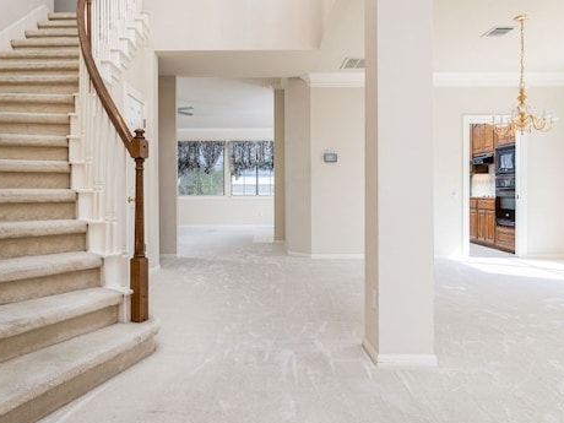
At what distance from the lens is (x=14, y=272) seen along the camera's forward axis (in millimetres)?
2224

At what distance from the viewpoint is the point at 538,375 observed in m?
2.46

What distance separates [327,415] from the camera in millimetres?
1996

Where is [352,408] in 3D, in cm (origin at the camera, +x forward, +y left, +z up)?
(206, -32, -90)

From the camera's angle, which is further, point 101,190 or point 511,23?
point 511,23

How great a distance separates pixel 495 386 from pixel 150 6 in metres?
5.08

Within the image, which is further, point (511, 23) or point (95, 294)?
point (511, 23)

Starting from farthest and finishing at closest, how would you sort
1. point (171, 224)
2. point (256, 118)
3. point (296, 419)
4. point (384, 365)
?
1. point (256, 118)
2. point (171, 224)
3. point (384, 365)
4. point (296, 419)

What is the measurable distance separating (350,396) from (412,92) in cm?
163

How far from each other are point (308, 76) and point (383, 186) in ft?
14.2

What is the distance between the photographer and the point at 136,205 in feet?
8.94

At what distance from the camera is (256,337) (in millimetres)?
2986

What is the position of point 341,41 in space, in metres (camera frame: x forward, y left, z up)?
(4.90, -0.66, 1.93)

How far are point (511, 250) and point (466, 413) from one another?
6279mm

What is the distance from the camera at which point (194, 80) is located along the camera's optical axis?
25.6 feet

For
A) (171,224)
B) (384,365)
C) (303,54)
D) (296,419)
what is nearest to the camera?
(296,419)

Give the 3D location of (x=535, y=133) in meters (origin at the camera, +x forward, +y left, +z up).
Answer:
(6.62, -3.74, 1.17)

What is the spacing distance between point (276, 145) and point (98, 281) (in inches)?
221

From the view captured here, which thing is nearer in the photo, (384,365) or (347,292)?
(384,365)

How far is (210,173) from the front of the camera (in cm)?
1283

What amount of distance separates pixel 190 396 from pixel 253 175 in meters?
11.0

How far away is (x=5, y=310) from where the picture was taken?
7.01 ft

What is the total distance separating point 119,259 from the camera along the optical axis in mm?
2784
